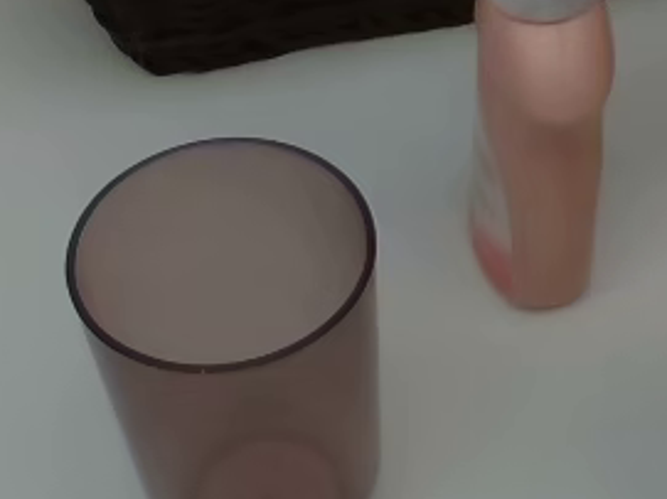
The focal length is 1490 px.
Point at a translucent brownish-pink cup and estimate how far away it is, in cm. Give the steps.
Location: (222, 256)
Edge pixels: (93, 352), (374, 347)
Span in pixels = √((374 − 93)² + (352 − 347)²) = 281 px
Real span ≈ 6.6 cm
Depth = focal length × real span / span in pixels = 1490 × 6.6 / 281 = 35.0 cm
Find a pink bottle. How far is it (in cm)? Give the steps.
Location: (547, 43)
Edge pixels: (481, 94), (607, 97)
Span in pixels = √((607 − 481)² + (97 − 94)²) = 126 px
Real span ≈ 3.2 cm
Depth = focal length × real span / span in pixels = 1490 × 3.2 / 126 = 37.8 cm
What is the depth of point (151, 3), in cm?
48.4
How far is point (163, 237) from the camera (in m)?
0.369
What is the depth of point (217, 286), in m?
0.388
